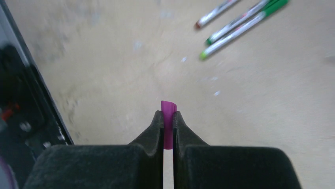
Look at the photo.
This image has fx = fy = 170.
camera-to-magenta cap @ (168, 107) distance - 5.3 inches
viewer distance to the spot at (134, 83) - 10.7 inches
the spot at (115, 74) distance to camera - 11.1 inches
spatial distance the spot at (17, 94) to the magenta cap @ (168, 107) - 12.7 inches
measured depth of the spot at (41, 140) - 11.4 inches
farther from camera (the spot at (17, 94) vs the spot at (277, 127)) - the spot at (17, 94)
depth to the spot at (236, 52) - 9.6 inches
